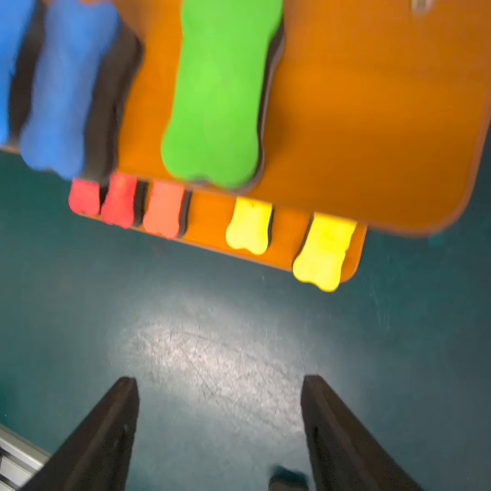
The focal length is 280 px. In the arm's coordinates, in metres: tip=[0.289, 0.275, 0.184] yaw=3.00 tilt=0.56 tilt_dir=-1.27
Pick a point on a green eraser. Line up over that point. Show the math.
Green eraser: at (233, 33)
Where the gripper would land: (262, 305)
Error right in the picture ≈ 0.002 m
Error up in the picture ≈ 0.123 m
Picture right, in the arm's axes = (cos(yaw), sin(yaw)) = (cos(3.00), sin(3.00)) = (-0.990, 0.141)
Picture up, in the arm's axes = (-sin(yaw), cos(yaw)) = (-0.141, -0.990)
Move = error right × picture right + error up × picture up = 0.002 × (-0.990, 0.141) + 0.123 × (-0.141, -0.990) = (-0.019, -0.121) m
Target = tip + move = (0.289, 0.275) + (-0.019, -0.121) = (0.270, 0.154) m
Distance to move = √((-0.019)² + (-0.121)²) = 0.122 m
Lined up to begin with (within 0.02 m)? 0.122 ≥ 0.02, so no
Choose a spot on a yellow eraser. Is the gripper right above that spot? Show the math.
Yellow eraser: at (317, 264)
Where the gripper would land: (262, 305)
Error right in the picture ≈ 0.045 m
Error up in the picture ≈ 0.038 m
Picture right, in the arm's axes = (cos(yaw), sin(yaw)) = (cos(3.00), sin(3.00)) = (-0.990, 0.141)
Picture up, in the arm's axes = (-sin(yaw), cos(yaw)) = (-0.141, -0.990)
Move = error right × picture right + error up × picture up = 0.045 × (-0.990, 0.141) + 0.038 × (-0.141, -0.990) = (-0.050, -0.031) m
Target = tip + move = (0.289, 0.275) + (-0.050, -0.031) = (0.239, 0.244) m
Distance to move = √((-0.050)² + (-0.031)²) = 0.059 m
Lined up (within 0.02 m)? 0.059 ≥ 0.02, so no
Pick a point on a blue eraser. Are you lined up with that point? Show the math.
Blue eraser: at (82, 28)
Where the gripper would land: (262, 305)
Error right in the picture ≈ -0.062 m
Error up in the picture ≈ 0.135 m
Picture right, in the arm's axes = (cos(yaw), sin(yaw)) = (cos(3.00), sin(3.00)) = (-0.990, 0.141)
Picture up, in the arm's axes = (-sin(yaw), cos(yaw)) = (-0.141, -0.990)
Move = error right × picture right + error up × picture up = -0.062 × (-0.990, 0.141) + 0.135 × (-0.141, -0.990) = (0.042, -0.142) m
Target = tip + move = (0.289, 0.275) + (0.042, -0.142) = (0.331, 0.133) m
Distance to move = √(0.042² + (-0.142)²) = 0.148 m
Lined up (within 0.02 m)? 0.148 ≥ 0.02, so no
